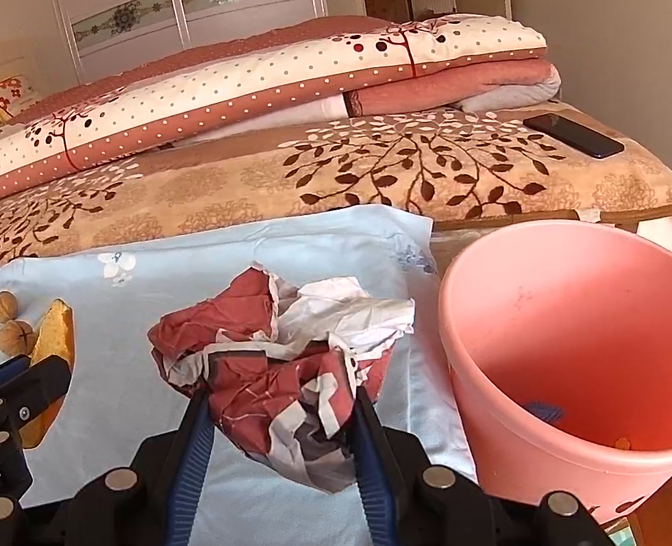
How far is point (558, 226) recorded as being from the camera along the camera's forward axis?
0.31 meters

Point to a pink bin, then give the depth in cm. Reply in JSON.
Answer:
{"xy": [594, 358], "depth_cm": 32.7}

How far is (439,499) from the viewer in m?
0.07

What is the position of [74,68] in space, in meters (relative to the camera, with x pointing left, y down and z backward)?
(1.753, -1.470, -2.269)

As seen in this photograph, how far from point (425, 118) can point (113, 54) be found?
2613 mm

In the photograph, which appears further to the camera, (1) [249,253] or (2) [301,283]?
(1) [249,253]

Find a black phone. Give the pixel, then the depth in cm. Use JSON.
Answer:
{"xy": [573, 135], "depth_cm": 50.4}

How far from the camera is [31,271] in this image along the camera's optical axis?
15.31 inches

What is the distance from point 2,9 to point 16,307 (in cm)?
242.4

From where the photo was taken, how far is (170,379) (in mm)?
123

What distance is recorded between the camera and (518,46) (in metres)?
0.56

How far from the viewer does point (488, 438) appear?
0.20 meters

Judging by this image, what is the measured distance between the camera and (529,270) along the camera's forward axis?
32.6cm

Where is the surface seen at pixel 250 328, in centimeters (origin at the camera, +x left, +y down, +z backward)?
(2.7, 1.8, -13.2)

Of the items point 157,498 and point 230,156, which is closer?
point 157,498

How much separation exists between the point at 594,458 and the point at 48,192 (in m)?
0.83

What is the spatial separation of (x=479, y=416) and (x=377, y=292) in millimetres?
132

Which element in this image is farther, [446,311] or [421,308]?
[421,308]

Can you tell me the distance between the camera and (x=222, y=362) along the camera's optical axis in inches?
4.57
